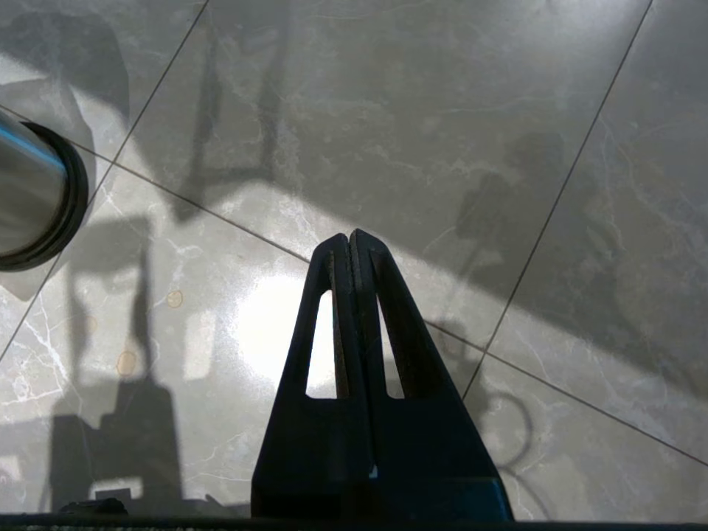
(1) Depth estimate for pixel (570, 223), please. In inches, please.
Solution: 26.2 in
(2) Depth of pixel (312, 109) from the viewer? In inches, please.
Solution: 27.1 in
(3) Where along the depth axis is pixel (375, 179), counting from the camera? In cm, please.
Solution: 67.3 cm
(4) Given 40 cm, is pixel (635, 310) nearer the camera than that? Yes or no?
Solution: No
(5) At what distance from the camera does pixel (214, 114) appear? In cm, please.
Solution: 68.5 cm
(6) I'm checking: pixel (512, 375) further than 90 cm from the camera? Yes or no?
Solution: No
